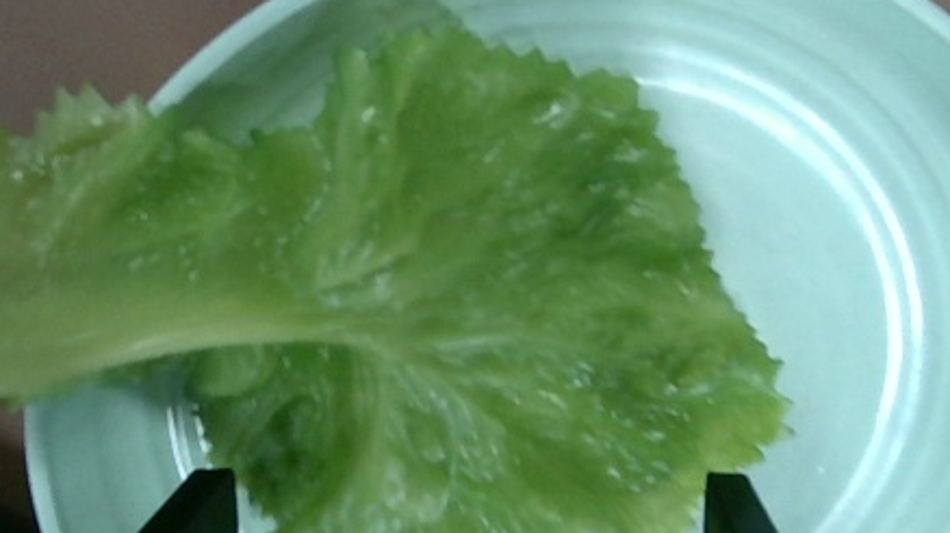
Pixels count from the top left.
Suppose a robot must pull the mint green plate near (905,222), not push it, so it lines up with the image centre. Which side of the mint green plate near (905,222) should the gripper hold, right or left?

left

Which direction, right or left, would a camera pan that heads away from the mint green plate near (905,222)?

left

